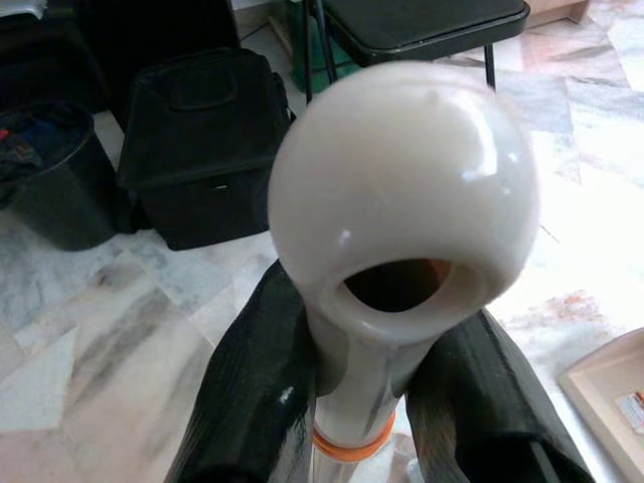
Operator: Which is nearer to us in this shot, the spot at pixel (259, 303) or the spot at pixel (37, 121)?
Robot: the spot at pixel (259, 303)
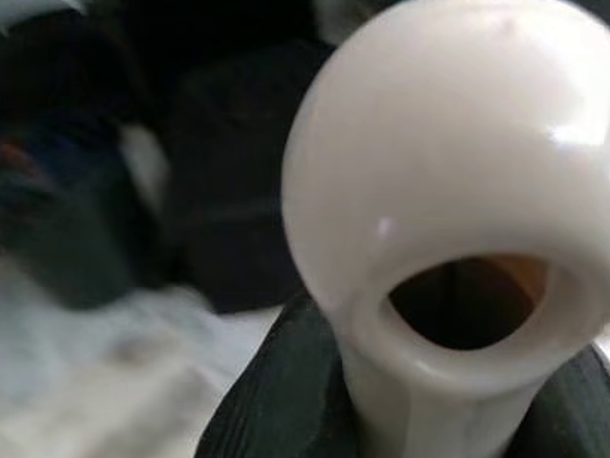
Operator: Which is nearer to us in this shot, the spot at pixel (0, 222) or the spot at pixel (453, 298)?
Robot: the spot at pixel (453, 298)
